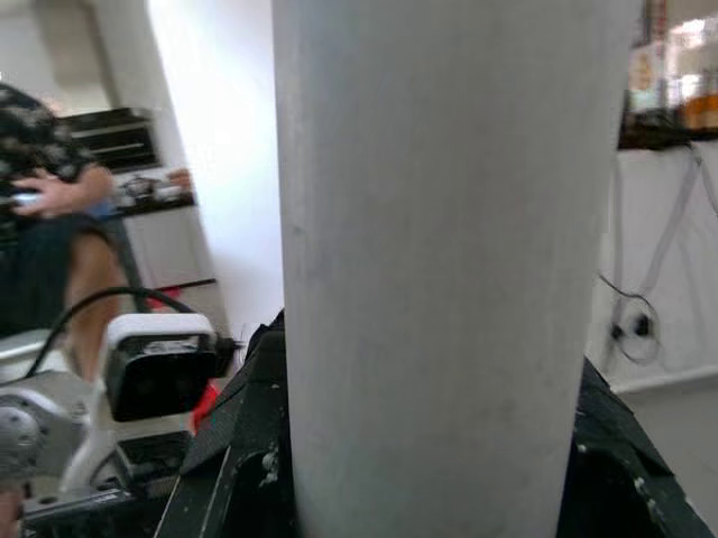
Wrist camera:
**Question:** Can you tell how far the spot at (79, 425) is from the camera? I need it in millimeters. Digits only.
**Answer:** 260

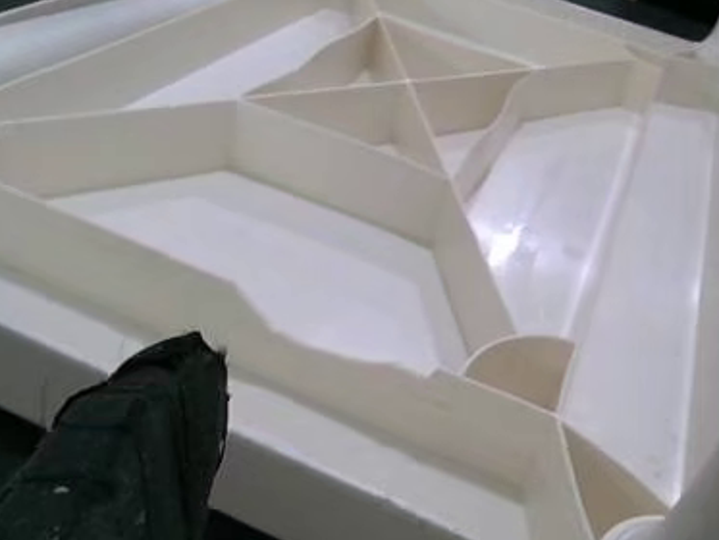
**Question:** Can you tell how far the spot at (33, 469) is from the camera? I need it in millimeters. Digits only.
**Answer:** 72

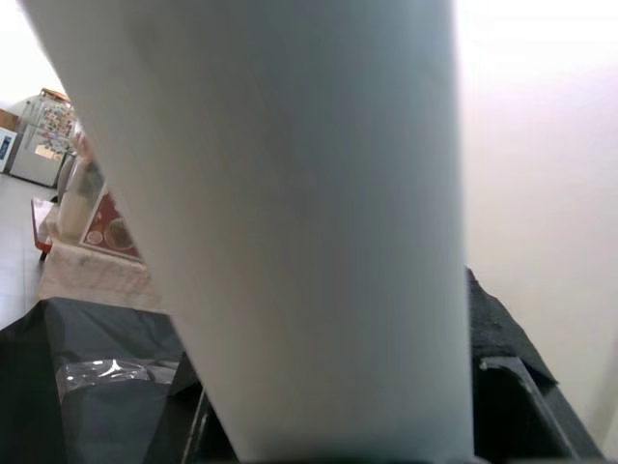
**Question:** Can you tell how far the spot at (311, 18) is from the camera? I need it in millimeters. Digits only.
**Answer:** 40

